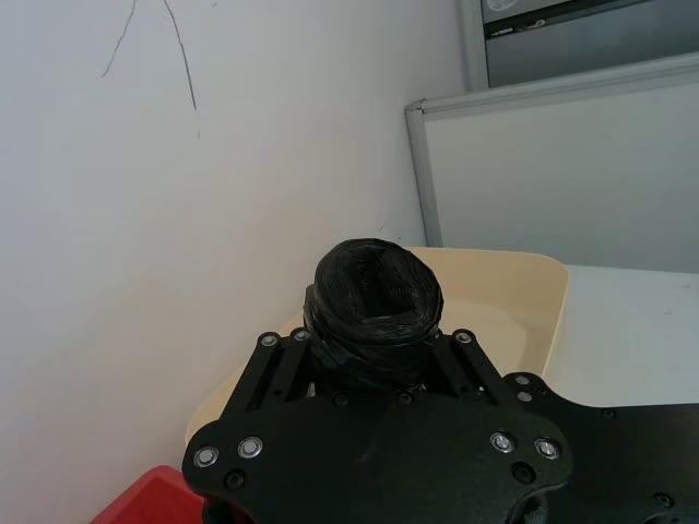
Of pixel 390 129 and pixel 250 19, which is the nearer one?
pixel 250 19

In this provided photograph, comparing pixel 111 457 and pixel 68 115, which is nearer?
pixel 68 115

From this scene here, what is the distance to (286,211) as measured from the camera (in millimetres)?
514

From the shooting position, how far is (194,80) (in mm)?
385

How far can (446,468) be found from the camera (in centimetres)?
9.2

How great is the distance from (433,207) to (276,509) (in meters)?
0.767

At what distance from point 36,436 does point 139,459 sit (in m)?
0.098

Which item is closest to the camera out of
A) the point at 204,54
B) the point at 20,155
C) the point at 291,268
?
the point at 20,155

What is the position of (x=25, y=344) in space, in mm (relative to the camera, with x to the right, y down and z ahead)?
(-233, 64, 305)

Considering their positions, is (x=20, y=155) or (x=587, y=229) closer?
(x=20, y=155)

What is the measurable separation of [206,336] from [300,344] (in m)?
0.321

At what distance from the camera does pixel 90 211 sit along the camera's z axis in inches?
12.81

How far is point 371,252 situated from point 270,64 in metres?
0.384

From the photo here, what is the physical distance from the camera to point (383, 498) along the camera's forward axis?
86mm

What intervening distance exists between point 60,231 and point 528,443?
336 millimetres

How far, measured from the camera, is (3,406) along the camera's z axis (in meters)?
0.301

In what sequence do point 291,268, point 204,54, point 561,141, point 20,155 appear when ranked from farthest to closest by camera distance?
point 561,141
point 291,268
point 204,54
point 20,155

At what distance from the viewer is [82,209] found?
321 millimetres

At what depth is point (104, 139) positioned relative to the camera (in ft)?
1.073

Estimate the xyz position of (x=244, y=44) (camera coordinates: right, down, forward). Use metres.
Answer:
(-0.106, -0.210, 0.424)

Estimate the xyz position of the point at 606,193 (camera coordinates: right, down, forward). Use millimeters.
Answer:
(393, -95, 657)

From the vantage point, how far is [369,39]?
0.611 m

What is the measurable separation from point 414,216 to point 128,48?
1.896ft
